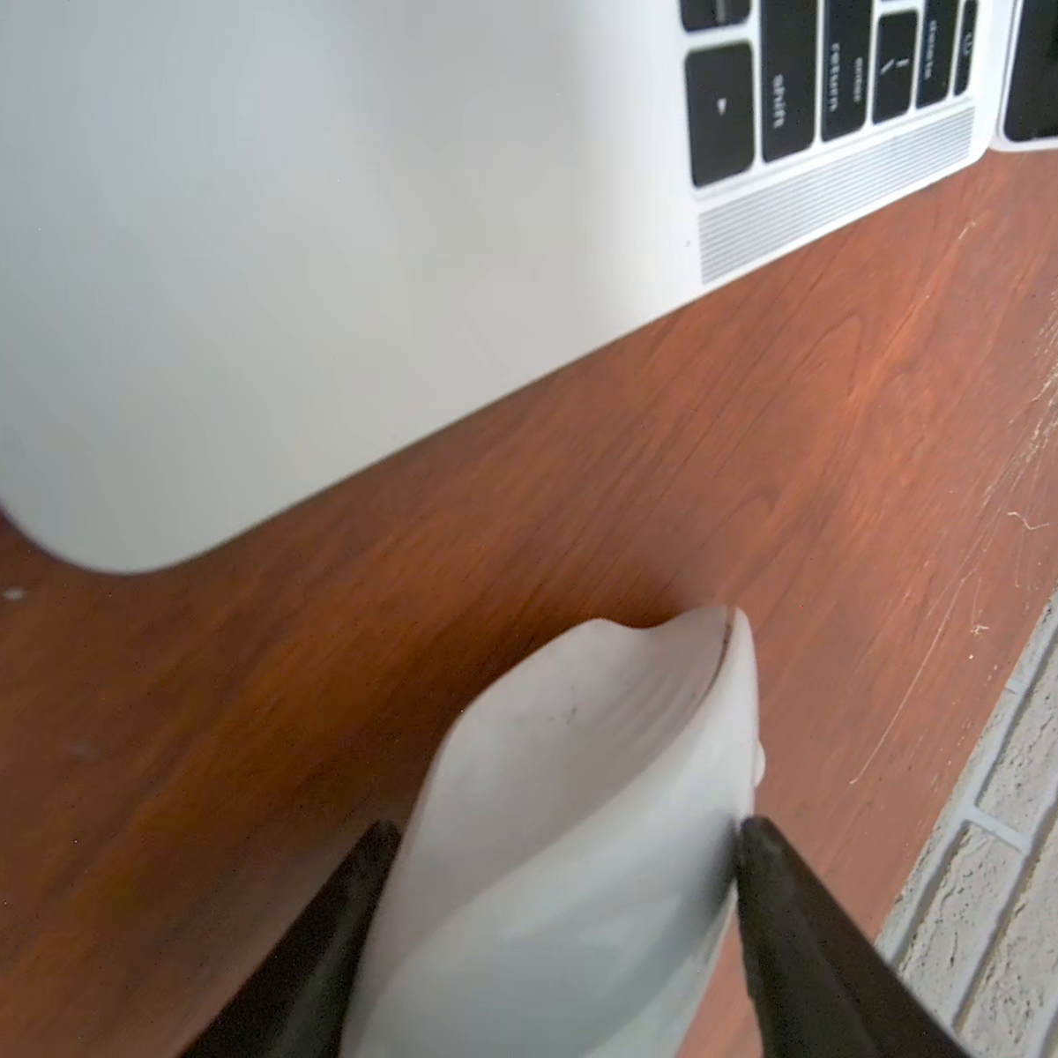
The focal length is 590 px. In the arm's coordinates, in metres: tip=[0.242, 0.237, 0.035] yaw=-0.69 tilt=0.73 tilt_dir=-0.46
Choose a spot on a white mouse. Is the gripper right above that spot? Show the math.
White mouse: pixel (585, 733)
Going straight down, the gripper lands at: (582, 857)
Gap right in the image ≈ -0.001 m
Gap up in the image ≈ 0.023 m
Image right, in the arm's axes = (cos(yaw), sin(yaw)) = (cos(-0.69), sin(-0.69)) = (0.771, -0.637)
Image up, in the arm's axes = (-sin(yaw), cos(yaw)) = (0.637, 0.771)
Move = gap right × image right + gap up × image up = -0.001 × (0.771, -0.637) + 0.023 × (0.637, 0.771) = (0.014, 0.018) m
New position = tip + move = (0.242, 0.237) + (0.014, 0.018) = (0.256, 0.255) m
Length of the move = √(0.014² + 0.018²) = 0.023 m
Lined up (within 0.02 m)? 0.023 ≥ 0.02, so no
